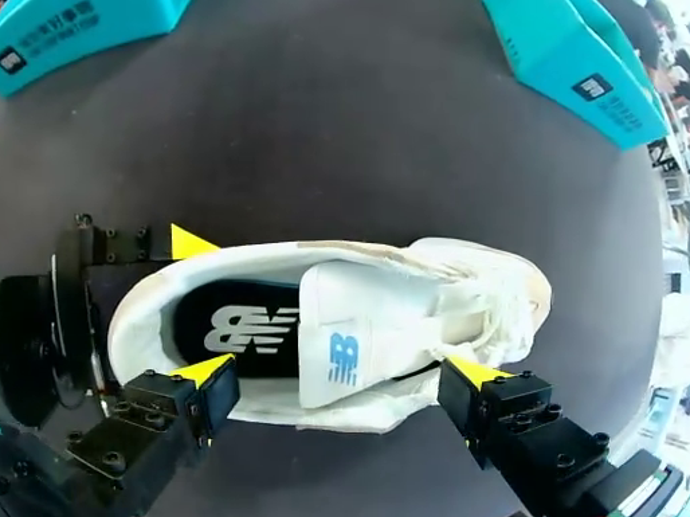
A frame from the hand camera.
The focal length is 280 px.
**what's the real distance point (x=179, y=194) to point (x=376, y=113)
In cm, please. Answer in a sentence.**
The vector from point (x=179, y=194) to point (x=376, y=113) has a length of 18 centimeters.

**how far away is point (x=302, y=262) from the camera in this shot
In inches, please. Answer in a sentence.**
The estimated depth of point (x=302, y=262) from the camera is 5 inches.

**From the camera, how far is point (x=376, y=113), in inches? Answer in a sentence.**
The camera is separated from point (x=376, y=113) by 9 inches.

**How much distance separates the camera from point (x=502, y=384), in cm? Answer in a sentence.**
Seen from the camera, point (x=502, y=384) lies at a depth of 7 centimeters.

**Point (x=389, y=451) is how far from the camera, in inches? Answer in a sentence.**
In this image, the depth of point (x=389, y=451) is roughly 8 inches.

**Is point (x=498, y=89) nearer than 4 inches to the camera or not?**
No

